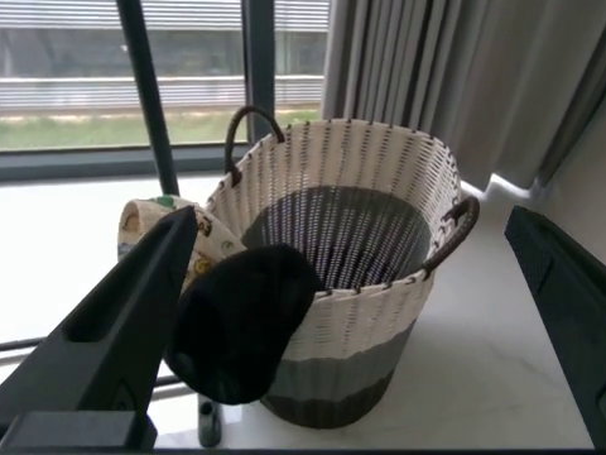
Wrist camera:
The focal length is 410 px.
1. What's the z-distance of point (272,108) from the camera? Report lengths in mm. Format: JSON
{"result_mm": 1168}
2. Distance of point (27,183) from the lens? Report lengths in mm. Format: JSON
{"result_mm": 1247}
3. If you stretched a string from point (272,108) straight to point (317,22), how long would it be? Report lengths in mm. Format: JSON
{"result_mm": 278}
